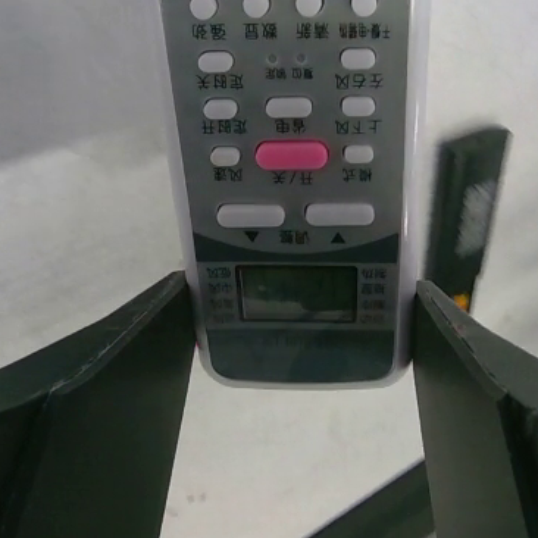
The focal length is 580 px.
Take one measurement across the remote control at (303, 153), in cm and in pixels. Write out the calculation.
True size ≈ 4.9 cm
Edge pixels: (173, 163), (415, 145)
Size in pixels = √((415 − 173)² + (163 − 145)²) = 243 px
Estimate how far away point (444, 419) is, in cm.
10.2
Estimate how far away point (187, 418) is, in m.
0.27
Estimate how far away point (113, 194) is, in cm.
19.4
